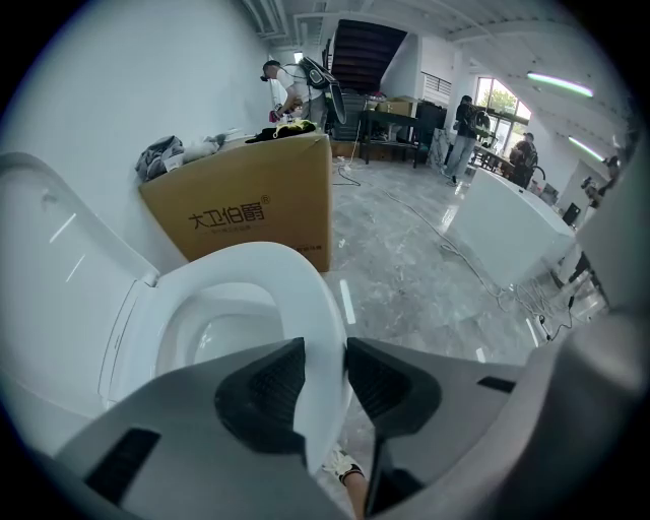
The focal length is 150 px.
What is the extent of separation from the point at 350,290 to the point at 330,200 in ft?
1.543

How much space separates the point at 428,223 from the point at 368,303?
100.4 centimetres

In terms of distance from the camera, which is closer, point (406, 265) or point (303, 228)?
point (303, 228)

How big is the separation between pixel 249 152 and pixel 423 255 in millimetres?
1117

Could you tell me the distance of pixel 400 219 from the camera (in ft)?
4.077

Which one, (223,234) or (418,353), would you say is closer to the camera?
(418,353)

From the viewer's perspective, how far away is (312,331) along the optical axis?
0.364ft

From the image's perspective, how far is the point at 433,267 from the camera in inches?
34.98

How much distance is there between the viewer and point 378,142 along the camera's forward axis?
2.316 m

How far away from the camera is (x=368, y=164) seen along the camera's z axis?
7.859 feet

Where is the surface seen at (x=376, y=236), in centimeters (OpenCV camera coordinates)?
(37.8, -18.4, 109.3)

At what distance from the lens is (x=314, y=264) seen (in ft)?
2.730

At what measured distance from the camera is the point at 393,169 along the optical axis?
89.29 inches

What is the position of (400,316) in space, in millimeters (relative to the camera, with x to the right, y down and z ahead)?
(376, 276, 696)

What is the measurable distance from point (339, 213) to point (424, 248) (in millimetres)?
735

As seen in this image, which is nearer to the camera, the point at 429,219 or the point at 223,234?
the point at 223,234

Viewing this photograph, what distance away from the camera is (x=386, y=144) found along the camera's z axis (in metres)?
2.327

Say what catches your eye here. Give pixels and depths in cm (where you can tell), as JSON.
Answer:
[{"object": "cardboard box", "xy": [249, 208], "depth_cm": 53.3}, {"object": "seat", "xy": [306, 289]}]
